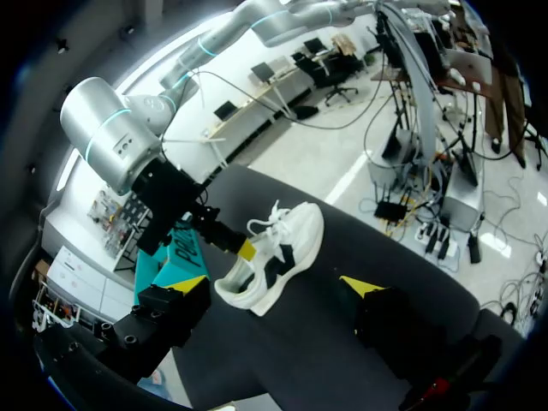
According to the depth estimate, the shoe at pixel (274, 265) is 34.0 cm from the camera.
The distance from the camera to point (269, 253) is 33.7 cm.
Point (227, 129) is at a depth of 303.4 cm.
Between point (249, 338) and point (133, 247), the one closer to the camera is point (249, 338).
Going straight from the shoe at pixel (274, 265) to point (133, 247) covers 374.8 cm.
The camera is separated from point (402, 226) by 84.7 cm.
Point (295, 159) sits 211.9 cm from the camera.
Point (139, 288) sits 51.6 cm from the camera.
